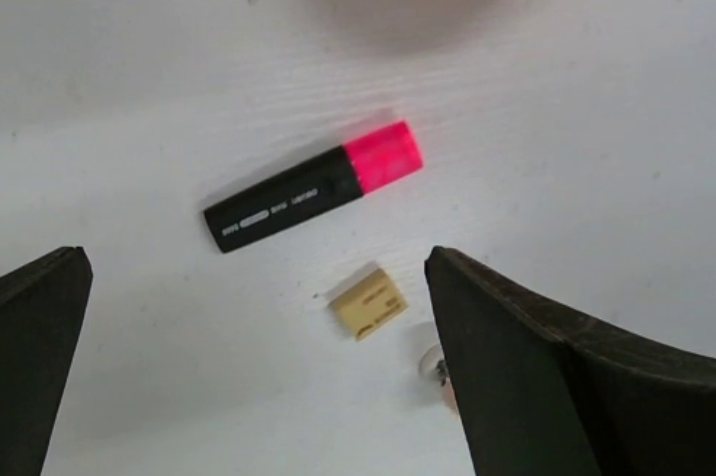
**How far is it, along the gripper's heading, from the fingertips to the pink-capped highlighter at (x=312, y=186)?
A. 3.4in B. 6.1in**
A.

**How much lateral travel brings the tool tip in line with the pink-capped highlighter at (x=312, y=186)?
A. 0.8in to the right B. 0.8in to the left**
A.

